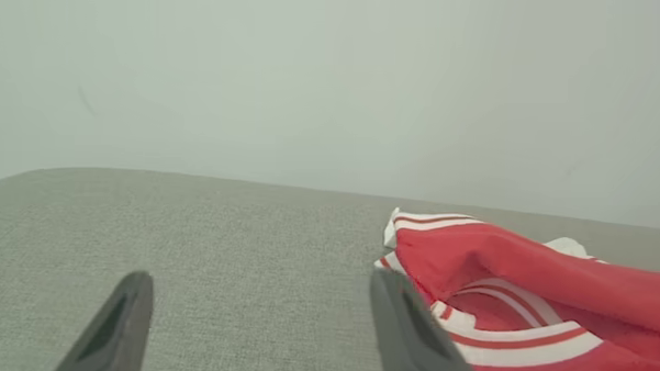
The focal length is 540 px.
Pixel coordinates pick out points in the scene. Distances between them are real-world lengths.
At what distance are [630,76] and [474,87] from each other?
164mm

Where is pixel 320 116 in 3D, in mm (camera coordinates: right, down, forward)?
(-14, -80, 655)

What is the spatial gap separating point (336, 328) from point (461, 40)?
0.431 m

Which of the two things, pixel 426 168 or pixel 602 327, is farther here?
pixel 426 168

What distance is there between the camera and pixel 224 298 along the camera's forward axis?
0.309 m

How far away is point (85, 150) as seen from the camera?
66.3 centimetres

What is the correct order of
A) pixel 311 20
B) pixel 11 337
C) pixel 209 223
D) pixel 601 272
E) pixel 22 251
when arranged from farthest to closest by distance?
pixel 311 20 → pixel 209 223 → pixel 22 251 → pixel 601 272 → pixel 11 337

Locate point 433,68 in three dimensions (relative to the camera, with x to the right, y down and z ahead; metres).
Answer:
(0.111, -0.127, 0.639)

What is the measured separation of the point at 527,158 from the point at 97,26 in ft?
1.721

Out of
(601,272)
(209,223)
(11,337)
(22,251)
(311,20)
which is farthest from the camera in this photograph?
(311,20)

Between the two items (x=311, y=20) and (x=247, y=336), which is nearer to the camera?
(x=247, y=336)

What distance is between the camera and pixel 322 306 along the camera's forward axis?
1.022 feet

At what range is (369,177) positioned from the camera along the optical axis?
2.221 ft

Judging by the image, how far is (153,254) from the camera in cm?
35.1

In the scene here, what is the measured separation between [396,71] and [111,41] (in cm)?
33.1

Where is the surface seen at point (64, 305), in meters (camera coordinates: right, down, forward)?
(-0.155, 0.069, 0.288)

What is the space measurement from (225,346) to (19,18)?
545 millimetres

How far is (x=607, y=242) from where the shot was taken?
0.460m

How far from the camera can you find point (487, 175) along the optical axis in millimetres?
678

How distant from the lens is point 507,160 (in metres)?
0.673

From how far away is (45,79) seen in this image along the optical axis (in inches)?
25.07

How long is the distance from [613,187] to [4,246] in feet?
2.148

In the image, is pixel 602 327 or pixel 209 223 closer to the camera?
pixel 602 327
